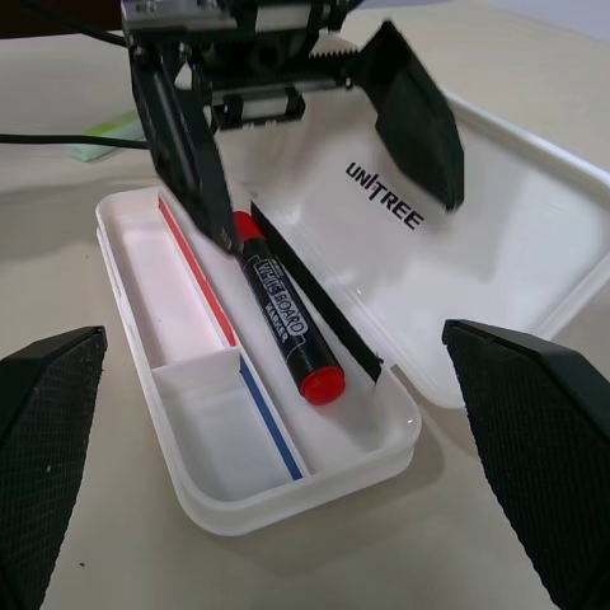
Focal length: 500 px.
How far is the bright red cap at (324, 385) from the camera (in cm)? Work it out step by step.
True span: about 1.5 cm
Endpoints: (304, 396), (343, 376)
Span in the image = sqrt((343 - 304)^2 + (396 - 376)^2) = 44 px
Distance = focal length * true span / span in the image = 500 * 1.5 / 44 = 17.0 cm
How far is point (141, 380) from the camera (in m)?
0.166
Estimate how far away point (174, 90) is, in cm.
15.5
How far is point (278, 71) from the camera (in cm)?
18.8
